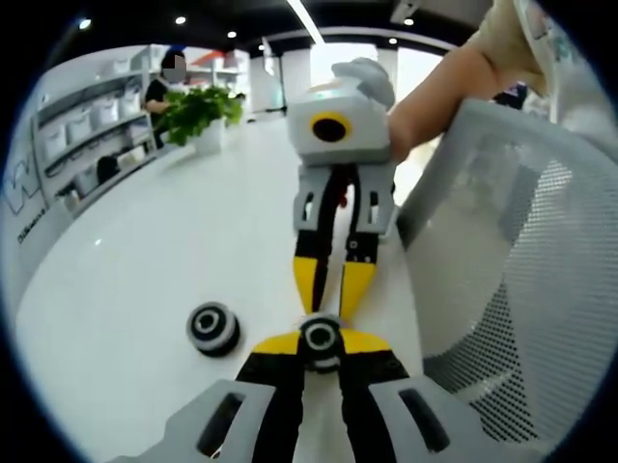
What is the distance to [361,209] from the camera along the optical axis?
147mm

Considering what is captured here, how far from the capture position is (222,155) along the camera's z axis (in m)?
0.610

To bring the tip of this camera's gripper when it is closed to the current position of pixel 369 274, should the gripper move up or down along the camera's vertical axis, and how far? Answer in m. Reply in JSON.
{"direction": "up", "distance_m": 0.033}

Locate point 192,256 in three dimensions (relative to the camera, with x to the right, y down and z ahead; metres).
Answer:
(-0.150, 0.023, 0.217)

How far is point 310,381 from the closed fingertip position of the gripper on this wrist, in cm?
3.9

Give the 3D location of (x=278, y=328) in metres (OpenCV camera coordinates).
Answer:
(-0.029, 0.071, 0.147)

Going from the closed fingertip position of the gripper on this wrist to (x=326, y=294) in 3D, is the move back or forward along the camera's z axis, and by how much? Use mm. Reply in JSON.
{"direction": "forward", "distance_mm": 56}

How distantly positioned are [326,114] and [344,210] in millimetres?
170

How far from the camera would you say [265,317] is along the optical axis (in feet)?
0.508

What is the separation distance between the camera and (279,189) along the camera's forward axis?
341 millimetres

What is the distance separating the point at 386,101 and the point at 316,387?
0.671 feet

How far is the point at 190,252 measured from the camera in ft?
0.732

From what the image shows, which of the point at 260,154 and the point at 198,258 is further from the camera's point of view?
the point at 260,154

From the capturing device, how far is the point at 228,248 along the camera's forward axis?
226 mm

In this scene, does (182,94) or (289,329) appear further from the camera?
(182,94)

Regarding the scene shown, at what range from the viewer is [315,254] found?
0.500 ft

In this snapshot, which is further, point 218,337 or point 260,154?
point 260,154

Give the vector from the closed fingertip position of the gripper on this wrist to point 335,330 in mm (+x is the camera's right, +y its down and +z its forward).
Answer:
(9, 2, 9)

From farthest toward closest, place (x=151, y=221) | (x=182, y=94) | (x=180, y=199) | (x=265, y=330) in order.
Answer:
(x=182, y=94), (x=180, y=199), (x=151, y=221), (x=265, y=330)

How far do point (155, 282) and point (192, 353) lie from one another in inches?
4.47

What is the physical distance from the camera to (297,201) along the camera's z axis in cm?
17.1

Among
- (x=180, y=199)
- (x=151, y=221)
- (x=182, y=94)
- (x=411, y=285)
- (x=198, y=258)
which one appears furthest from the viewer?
(x=182, y=94)

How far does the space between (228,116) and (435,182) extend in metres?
0.756

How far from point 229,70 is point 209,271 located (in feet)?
14.010

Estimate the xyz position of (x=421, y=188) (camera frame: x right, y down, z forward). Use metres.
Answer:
(0.133, -0.061, 0.229)

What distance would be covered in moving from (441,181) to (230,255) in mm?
260

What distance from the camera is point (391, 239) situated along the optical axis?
0.735 feet
